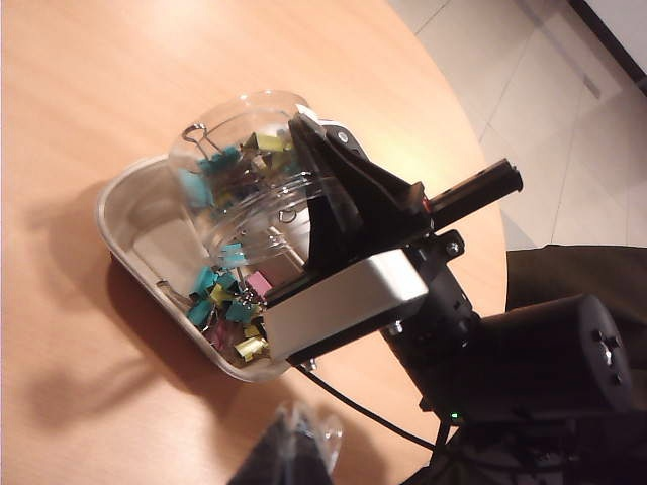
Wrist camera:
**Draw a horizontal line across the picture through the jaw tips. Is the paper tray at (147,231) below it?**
No.

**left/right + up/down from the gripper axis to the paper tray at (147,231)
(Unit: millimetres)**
Move 141 millimetres to the left and 90 millimetres down.

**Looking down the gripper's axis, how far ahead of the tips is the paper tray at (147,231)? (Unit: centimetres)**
26.0 centimetres along the approach axis.

